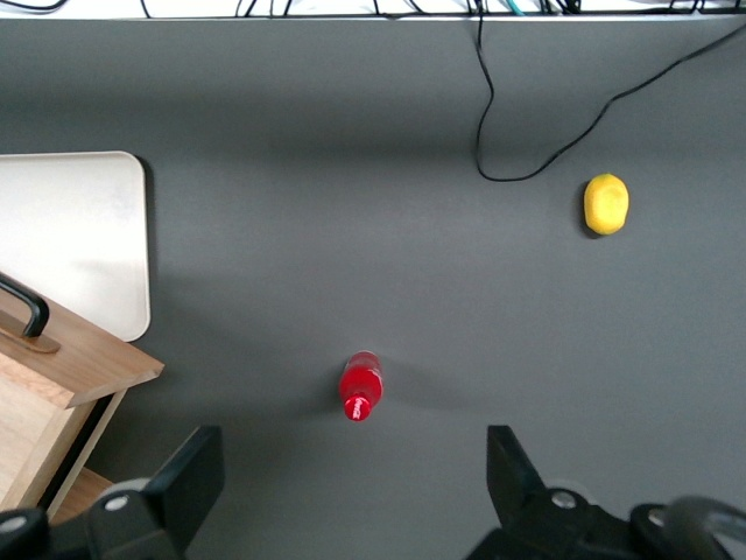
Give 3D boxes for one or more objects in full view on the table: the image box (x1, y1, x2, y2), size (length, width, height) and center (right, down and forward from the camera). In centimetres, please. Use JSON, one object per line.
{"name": "red bottle", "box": [339, 351, 383, 422], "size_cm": [4.9, 4.0, 18.8], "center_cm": [-1.4, 12.1, 55.2]}
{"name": "yellow lemon", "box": [584, 174, 629, 235], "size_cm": [7.7, 5.1, 4.4], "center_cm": [32.1, -10.5, 61.9]}

